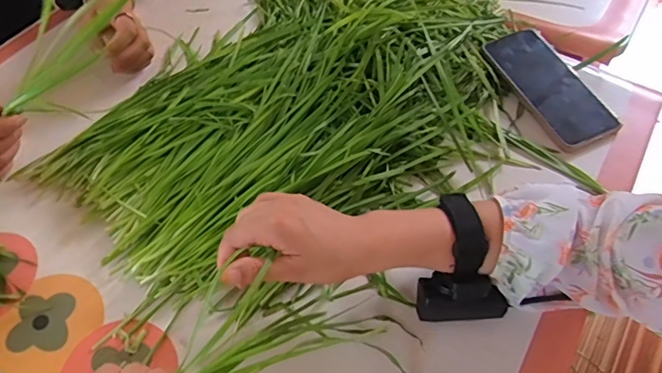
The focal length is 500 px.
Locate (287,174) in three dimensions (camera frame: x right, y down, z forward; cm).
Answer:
(-4.4, -1.2, 49.9)

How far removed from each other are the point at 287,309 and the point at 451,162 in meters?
0.23

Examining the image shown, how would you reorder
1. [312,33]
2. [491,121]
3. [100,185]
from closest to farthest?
[100,185]
[491,121]
[312,33]

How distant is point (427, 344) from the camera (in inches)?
16.59

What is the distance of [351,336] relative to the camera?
0.42 metres

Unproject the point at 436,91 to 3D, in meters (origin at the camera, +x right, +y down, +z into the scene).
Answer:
(0.118, -0.106, 0.554)

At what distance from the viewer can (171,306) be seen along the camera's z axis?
0.45m

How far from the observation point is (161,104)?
576mm

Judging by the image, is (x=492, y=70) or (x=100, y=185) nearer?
(x=100, y=185)

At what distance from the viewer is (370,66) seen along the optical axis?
22.11 inches

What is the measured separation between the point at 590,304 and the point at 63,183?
53.2 centimetres

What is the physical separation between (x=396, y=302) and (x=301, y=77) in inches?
10.88

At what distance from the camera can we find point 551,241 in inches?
14.78

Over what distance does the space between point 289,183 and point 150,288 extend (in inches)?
6.37

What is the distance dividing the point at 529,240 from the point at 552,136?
20.7cm

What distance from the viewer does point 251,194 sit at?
48.6 centimetres

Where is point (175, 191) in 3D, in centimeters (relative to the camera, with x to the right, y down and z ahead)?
(-15.7, 0.5, 50.0)

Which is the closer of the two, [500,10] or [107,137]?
[107,137]

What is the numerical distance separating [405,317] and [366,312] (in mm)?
35

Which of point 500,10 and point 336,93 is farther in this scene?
point 500,10

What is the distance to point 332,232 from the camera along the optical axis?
374 mm

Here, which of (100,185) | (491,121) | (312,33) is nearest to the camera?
(100,185)

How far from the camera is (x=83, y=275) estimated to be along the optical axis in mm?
477
